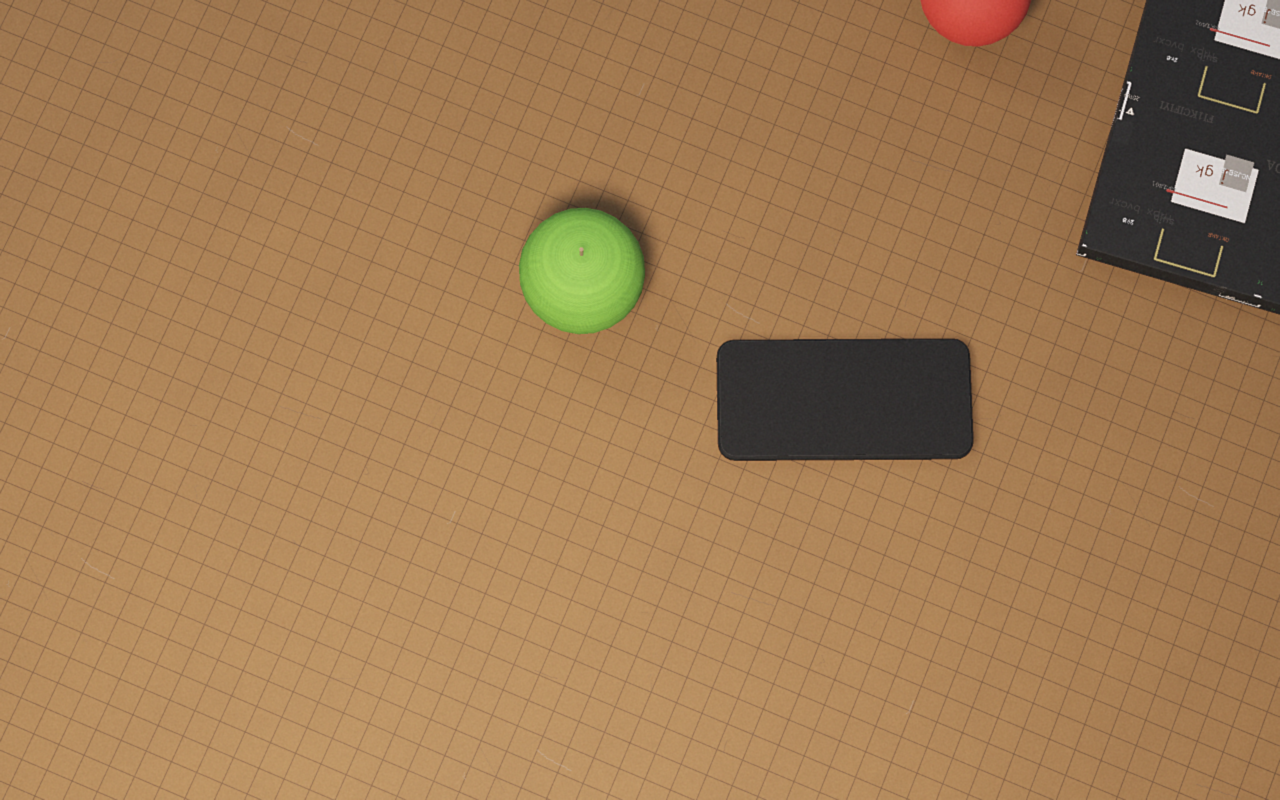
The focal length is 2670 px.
The distance from the camera to the spot at column 784, row 382 is 1.67m.
As the crow flies, the spot at column 70, row 694 to the phone @ column 844, row 399 is 0.51m.
The camera is separated from the phone @ column 844, row 399 by 1.67m.
The camera's distance to the spot at column 735, row 579 comes out to 1.65m.
Seen from the camera, the spot at column 617, row 216 lies at a depth of 1.70m.
The camera is separated from the spot at column 847, row 60 by 1.73m.
A string stretched from the spot at column 847, row 60 to the spot at column 885, row 442 would measure 0.26m.
The spot at column 70, row 694 has a depth from the camera of 1.62m.
